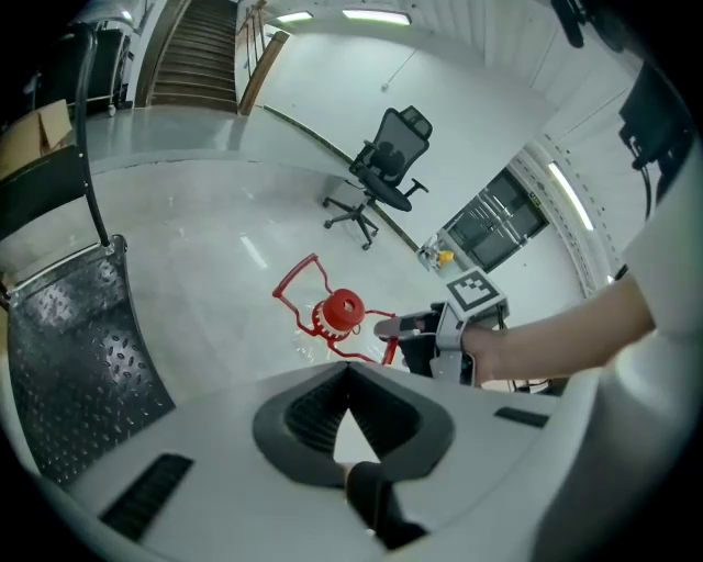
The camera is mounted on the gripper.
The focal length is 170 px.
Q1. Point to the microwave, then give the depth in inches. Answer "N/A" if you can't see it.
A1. N/A

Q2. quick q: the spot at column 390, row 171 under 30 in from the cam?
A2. No.

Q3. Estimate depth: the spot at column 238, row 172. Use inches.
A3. 31.5

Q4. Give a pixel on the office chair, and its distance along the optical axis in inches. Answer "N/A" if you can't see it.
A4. column 385, row 153, 49.0 in

